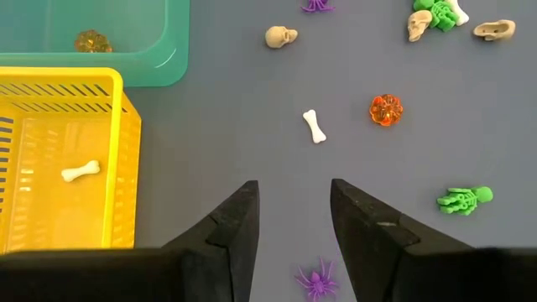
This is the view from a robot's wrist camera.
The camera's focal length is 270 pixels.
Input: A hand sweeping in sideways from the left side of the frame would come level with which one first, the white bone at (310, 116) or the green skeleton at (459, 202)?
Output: the white bone
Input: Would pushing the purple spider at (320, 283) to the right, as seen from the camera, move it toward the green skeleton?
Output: yes
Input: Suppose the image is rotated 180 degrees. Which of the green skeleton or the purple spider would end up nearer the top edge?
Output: the purple spider
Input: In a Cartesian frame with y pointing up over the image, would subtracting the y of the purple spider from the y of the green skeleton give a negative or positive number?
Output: positive
